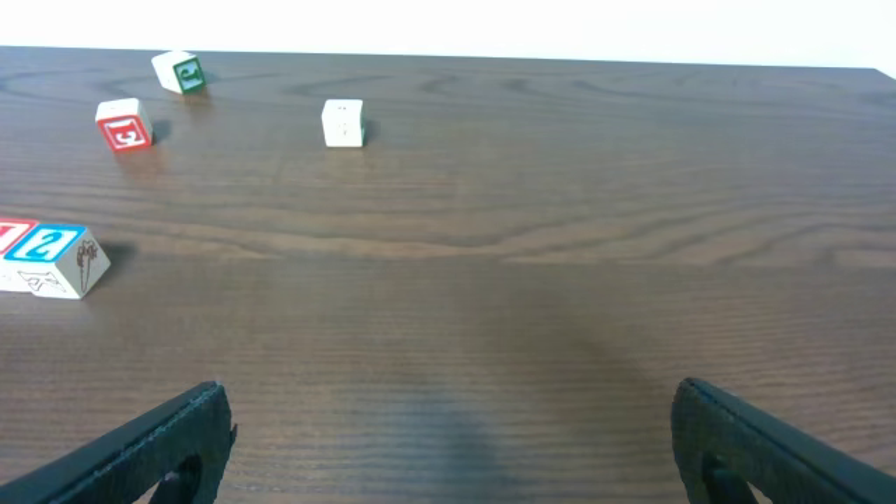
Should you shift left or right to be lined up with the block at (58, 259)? left
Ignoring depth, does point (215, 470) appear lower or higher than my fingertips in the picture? lower
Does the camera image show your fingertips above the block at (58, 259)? no
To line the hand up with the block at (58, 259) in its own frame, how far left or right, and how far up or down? 8.3 in left / 1.4 in down
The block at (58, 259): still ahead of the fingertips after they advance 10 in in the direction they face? no
